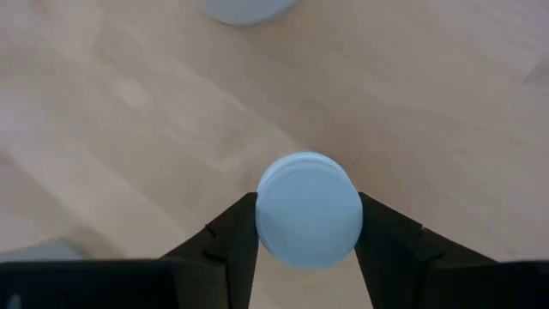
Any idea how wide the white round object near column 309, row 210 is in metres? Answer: 0.034 m
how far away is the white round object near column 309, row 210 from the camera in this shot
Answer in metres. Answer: 0.088 m
